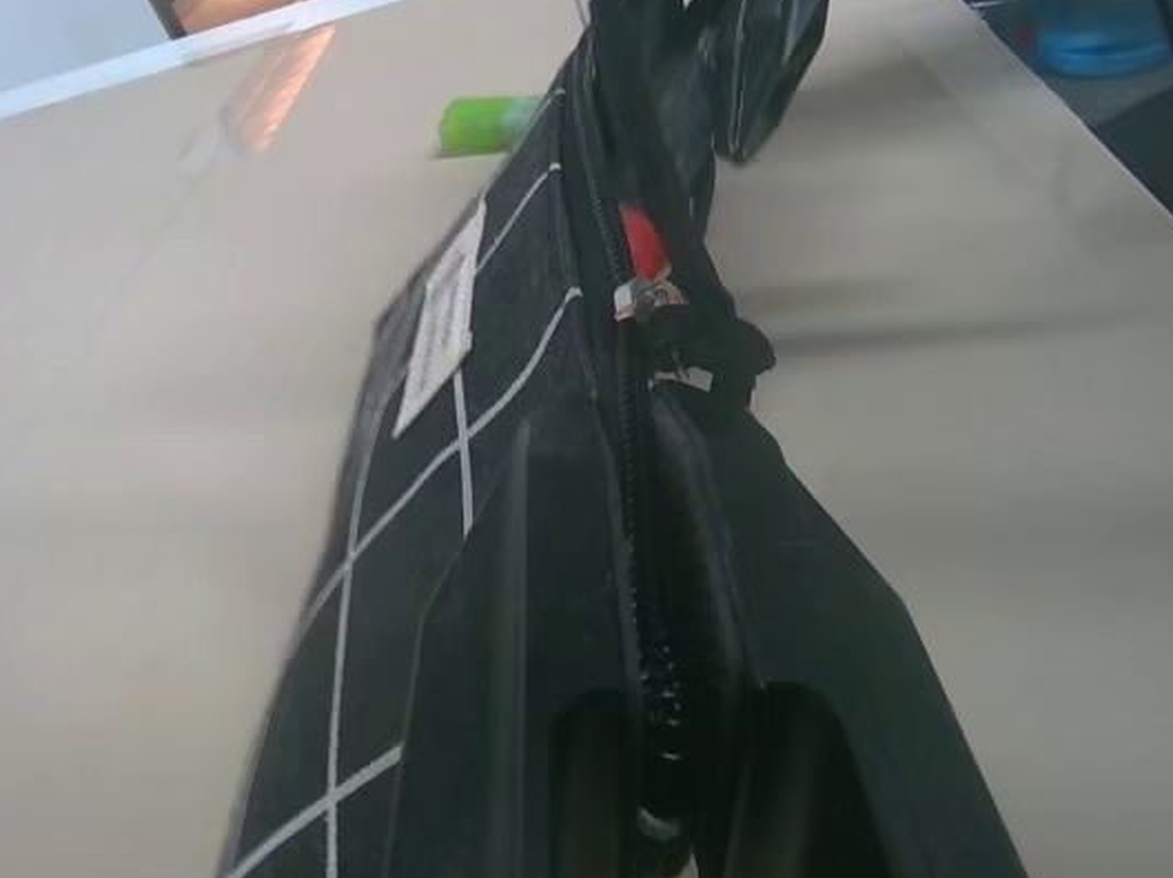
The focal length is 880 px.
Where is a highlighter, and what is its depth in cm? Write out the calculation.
Pixel: (495, 120)
Endpoints: (488, 96), (488, 154)
Size in pixels = 154 - 96 = 58 px
Real size: about 2.5 cm
Distance = focal length * real size / size in pixels = 880 * 2.5 / 58 = 37.9 cm
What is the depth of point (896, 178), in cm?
28.6
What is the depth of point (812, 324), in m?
0.241
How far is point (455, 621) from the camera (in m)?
0.065
